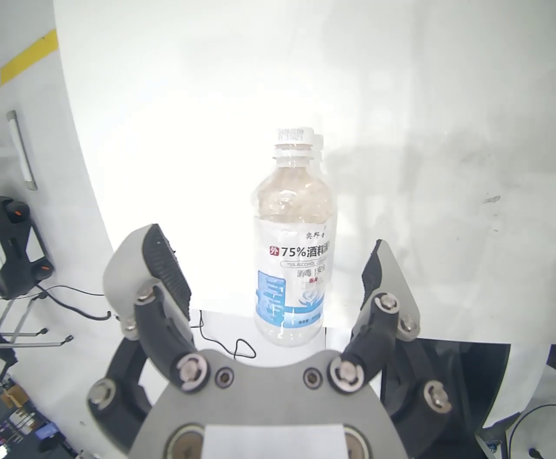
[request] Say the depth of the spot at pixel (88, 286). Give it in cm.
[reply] 133.7cm
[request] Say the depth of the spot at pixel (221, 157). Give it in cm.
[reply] 21.2cm
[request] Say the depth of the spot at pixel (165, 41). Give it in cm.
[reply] 18.2cm
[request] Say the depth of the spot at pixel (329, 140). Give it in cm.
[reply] 18.0cm
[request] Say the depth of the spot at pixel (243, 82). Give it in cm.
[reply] 17.9cm
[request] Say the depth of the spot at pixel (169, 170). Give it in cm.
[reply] 23.4cm
